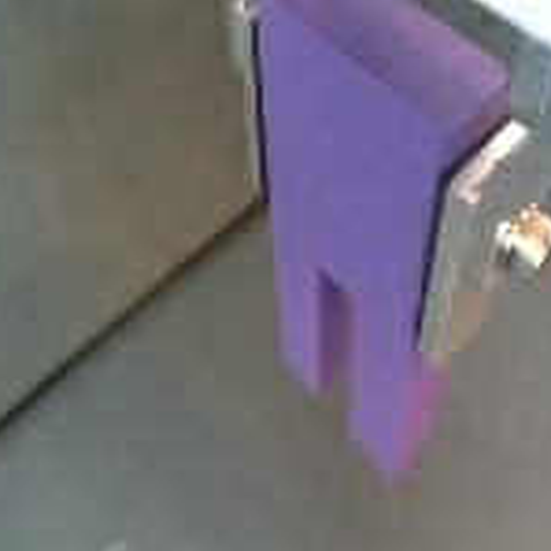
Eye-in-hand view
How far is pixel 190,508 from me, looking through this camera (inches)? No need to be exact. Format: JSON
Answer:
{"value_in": 9}
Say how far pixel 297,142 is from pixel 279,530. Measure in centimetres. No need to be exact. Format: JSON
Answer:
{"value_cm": 13}
